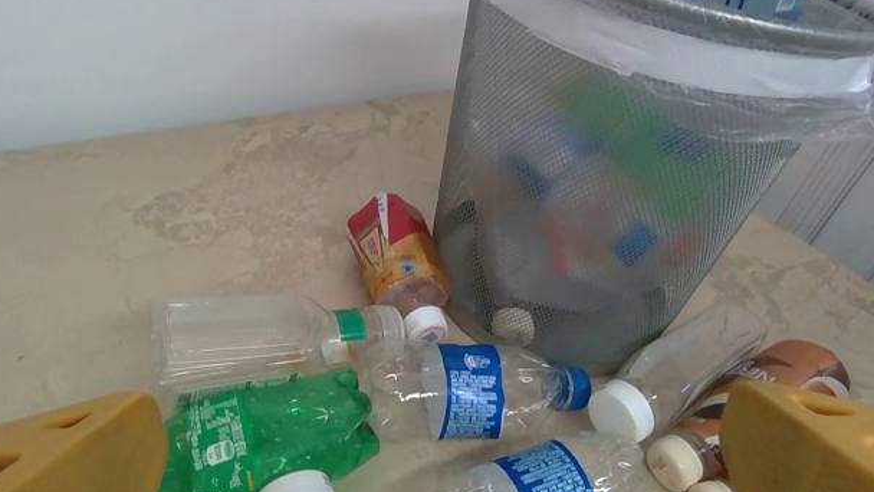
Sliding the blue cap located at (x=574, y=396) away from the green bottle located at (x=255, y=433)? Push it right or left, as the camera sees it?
Right
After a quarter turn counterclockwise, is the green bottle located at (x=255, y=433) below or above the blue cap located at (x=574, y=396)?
Below
